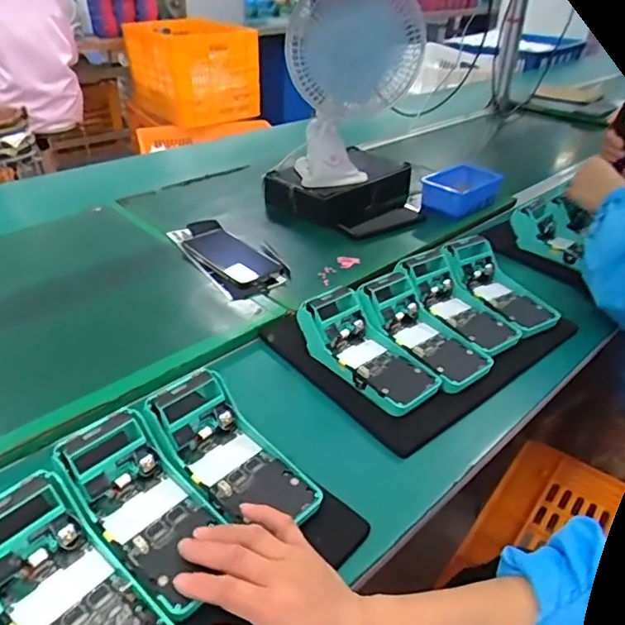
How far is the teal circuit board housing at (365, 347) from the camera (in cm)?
61.9
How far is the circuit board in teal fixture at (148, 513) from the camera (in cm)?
43.5
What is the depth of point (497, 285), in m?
0.711
